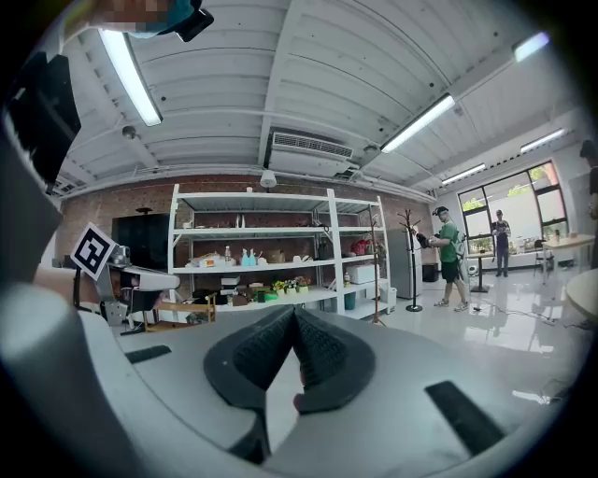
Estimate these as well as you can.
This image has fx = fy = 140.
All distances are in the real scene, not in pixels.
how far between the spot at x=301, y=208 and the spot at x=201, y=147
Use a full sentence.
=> The vector from the spot at x=301, y=208 to the spot at x=201, y=147 has a length of 1.96m.
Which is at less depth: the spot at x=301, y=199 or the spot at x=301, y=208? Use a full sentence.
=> Out of the spot at x=301, y=199 and the spot at x=301, y=208, closest to the camera is the spot at x=301, y=199.
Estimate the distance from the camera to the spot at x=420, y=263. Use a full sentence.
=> Relative to the camera, the spot at x=420, y=263 sits at a depth of 2.46m.
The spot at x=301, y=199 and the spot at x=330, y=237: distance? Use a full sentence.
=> Going straight from the spot at x=301, y=199 to the spot at x=330, y=237 covers 0.65m.
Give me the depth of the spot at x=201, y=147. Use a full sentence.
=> The depth of the spot at x=201, y=147 is 1.81m.
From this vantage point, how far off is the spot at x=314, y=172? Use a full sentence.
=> Looking through the camera, the spot at x=314, y=172 is about 2.37m away.
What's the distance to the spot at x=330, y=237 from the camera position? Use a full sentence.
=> The range from the camera to the spot at x=330, y=237 is 1.91m.
